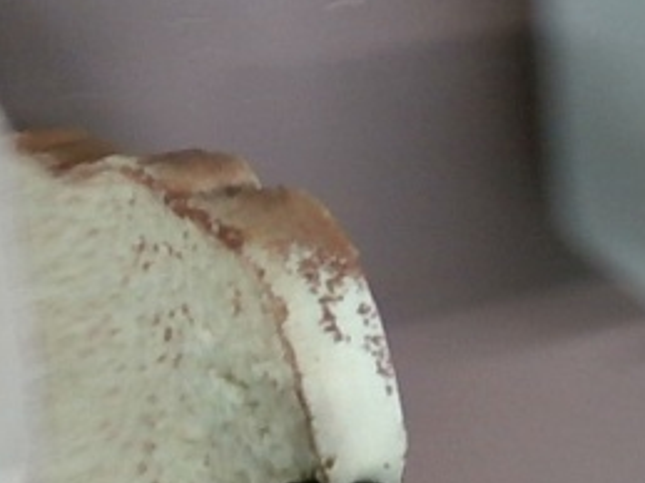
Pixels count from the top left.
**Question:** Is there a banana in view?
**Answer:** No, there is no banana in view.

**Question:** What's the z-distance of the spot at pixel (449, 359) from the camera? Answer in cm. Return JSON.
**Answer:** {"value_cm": 42.2}

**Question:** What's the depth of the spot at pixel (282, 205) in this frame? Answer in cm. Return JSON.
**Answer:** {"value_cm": 16.5}

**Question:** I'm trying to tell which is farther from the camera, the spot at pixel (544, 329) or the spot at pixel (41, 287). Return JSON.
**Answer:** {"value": "spot at pixel (544, 329)"}

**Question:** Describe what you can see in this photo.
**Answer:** A pale, cream-coloured object with a browned top and reddish-brown specks fills the lower left, looking like a piece of bread or cake. Behind it is a plain, dull pinkish-mauve surface with a darker shaded area. Blurry pale shapes show at the left and right edges.

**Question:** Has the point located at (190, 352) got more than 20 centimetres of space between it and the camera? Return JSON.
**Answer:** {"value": false}

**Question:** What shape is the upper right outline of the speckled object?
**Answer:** It is rounded, curving down from the top to the right side.

